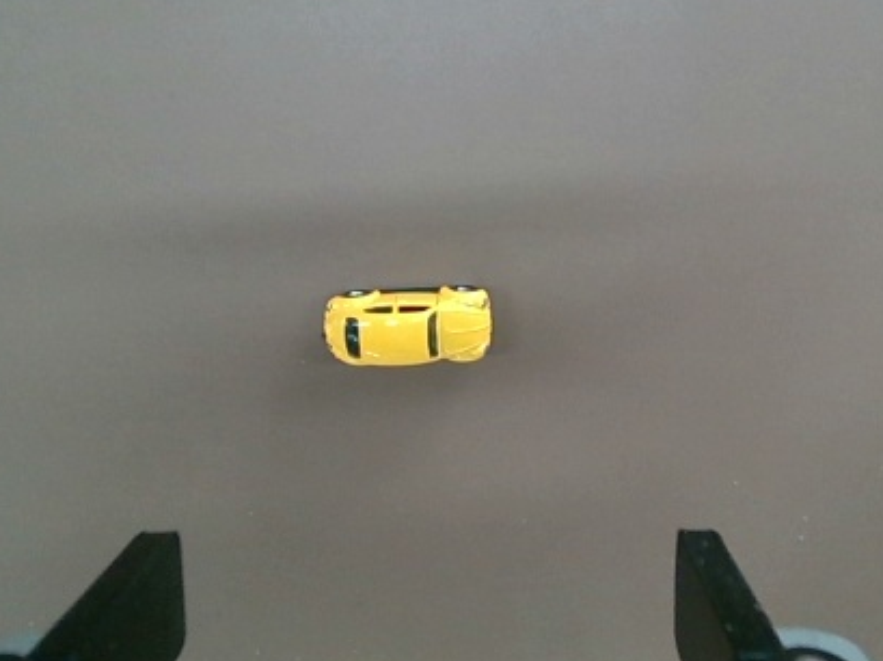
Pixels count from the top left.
What's the approach distance from the fingertips to the yellow beetle car at pixel 398,325?
1: 28.4 inches 2: 13.7 inches 3: 6.6 inches
=> 2
How far should you strafe to line up with the yellow beetle car at pixel 398,325?
1: left: 1.7 inches 2: right: 1.7 inches
=> 1
